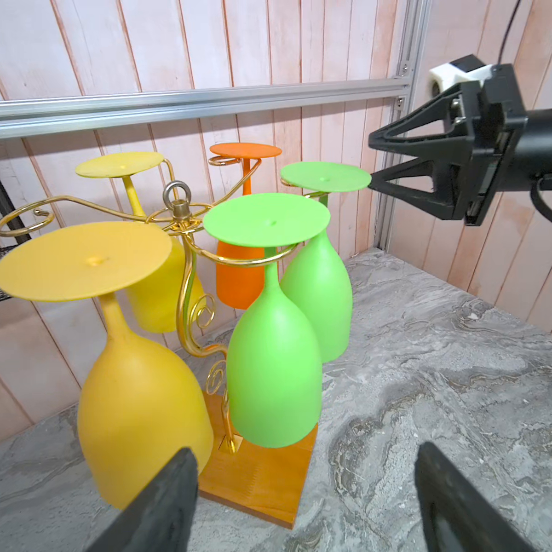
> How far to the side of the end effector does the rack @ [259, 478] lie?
That's 0.056 m left.
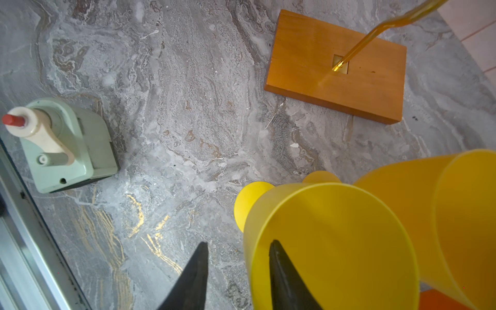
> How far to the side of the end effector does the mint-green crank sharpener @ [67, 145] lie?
That's 0.170 m left.
